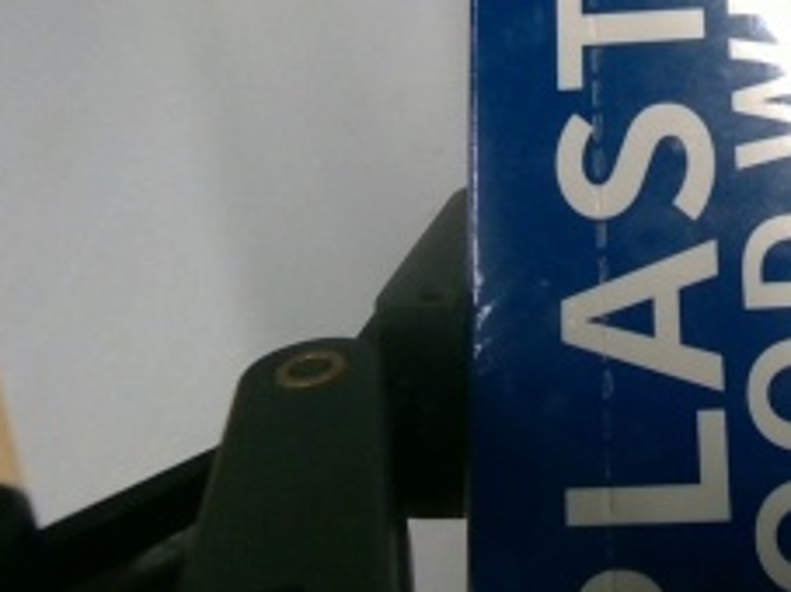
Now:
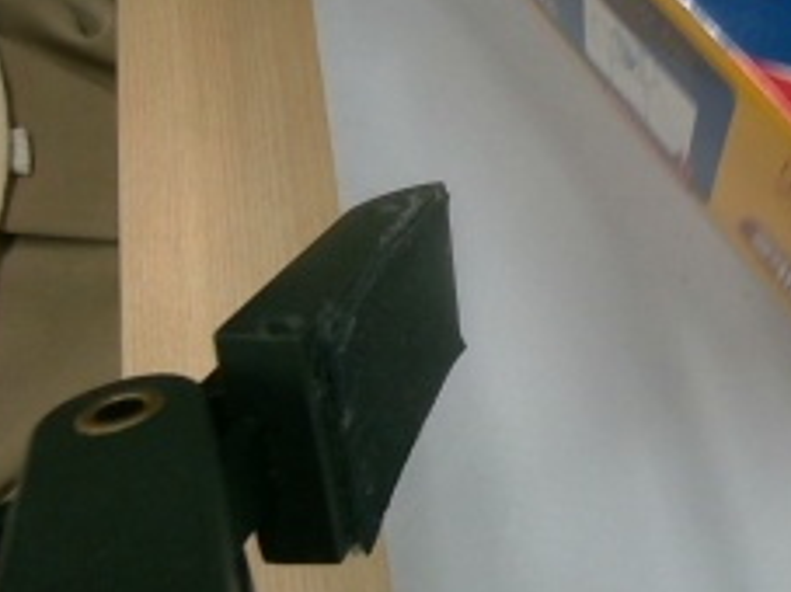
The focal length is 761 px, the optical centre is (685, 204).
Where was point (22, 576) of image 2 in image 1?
on the gripper
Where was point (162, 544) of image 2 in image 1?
on the gripper
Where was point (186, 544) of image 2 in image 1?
on the gripper
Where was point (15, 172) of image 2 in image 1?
out of view
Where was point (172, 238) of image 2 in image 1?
out of view
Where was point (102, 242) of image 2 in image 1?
out of view
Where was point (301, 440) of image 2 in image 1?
on the gripper
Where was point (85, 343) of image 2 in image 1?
out of view
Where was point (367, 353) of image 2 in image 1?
on the gripper
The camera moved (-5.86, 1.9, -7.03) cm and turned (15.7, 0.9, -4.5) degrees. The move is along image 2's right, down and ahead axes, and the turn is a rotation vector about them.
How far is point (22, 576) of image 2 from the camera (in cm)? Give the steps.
In image 1: it moves with the camera, so can't triangulate
Estimated depth: about 4.9 cm
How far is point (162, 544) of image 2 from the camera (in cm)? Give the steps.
In image 1: it moves with the camera, so can't triangulate
Estimated depth: about 5.1 cm
